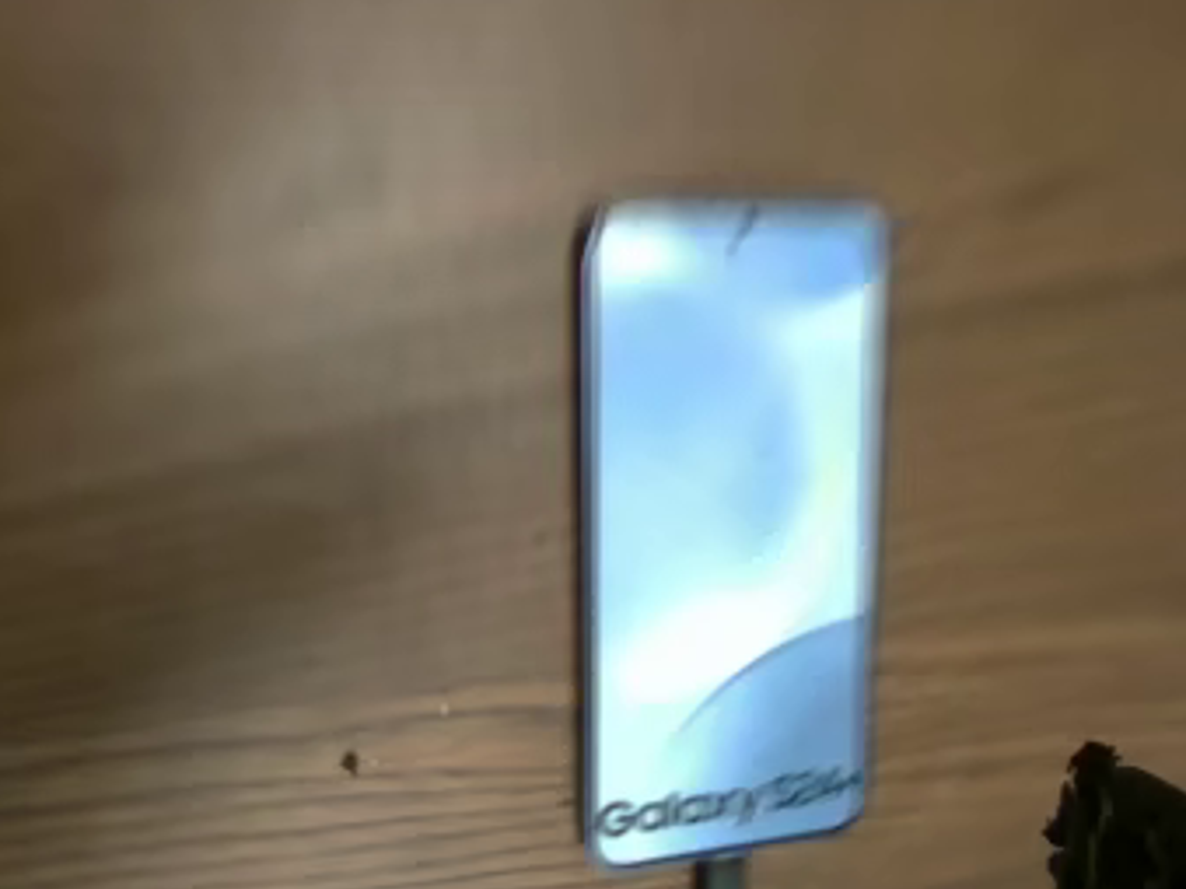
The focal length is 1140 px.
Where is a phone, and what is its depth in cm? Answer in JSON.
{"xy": [732, 285], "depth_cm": 26.3}
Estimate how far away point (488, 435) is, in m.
0.260
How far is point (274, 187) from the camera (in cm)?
24.0
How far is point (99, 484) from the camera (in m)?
0.237
